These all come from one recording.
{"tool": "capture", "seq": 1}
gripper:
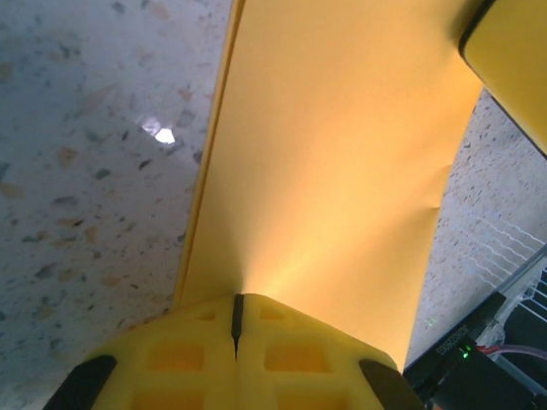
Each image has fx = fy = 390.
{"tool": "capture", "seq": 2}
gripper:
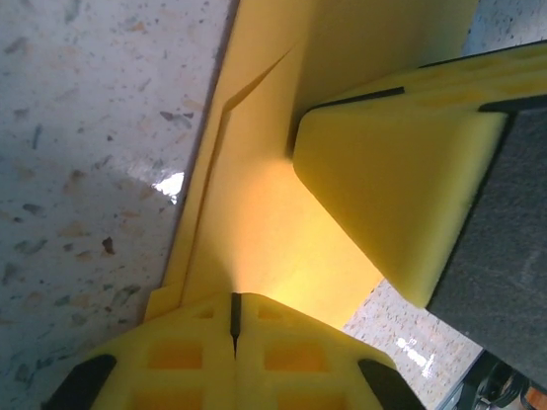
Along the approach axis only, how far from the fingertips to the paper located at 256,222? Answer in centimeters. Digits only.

0.8

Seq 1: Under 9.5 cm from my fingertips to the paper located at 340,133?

yes

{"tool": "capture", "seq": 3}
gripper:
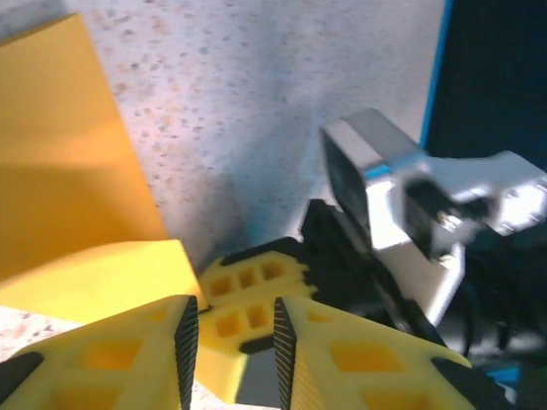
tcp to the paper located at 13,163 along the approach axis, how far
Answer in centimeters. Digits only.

2.4

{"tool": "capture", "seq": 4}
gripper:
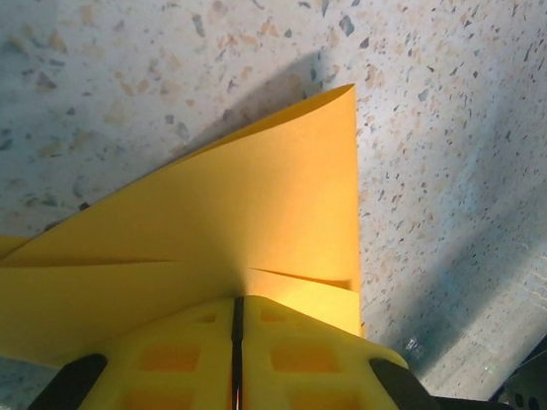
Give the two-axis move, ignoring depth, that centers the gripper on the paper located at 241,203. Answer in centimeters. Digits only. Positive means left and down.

(-0.1, -3.2)

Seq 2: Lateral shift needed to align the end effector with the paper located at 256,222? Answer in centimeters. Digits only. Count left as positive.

-0.4

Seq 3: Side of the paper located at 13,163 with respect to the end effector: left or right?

left

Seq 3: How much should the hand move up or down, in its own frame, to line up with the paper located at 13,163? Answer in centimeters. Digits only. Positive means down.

-2.8

